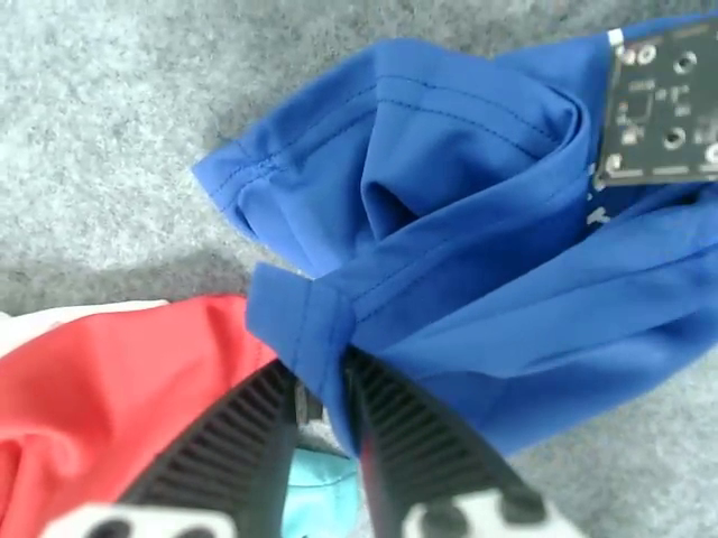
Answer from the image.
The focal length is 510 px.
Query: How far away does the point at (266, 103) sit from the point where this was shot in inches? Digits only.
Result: 6.8
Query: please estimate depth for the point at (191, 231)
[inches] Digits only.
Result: 7.5
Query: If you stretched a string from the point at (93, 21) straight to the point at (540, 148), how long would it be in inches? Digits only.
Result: 5.9
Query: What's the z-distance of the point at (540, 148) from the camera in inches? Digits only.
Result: 6.0
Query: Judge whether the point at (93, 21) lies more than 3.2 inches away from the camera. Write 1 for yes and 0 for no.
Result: 1
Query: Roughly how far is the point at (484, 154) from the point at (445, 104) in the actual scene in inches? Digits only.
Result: 0.7
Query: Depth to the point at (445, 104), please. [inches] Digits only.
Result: 6.0
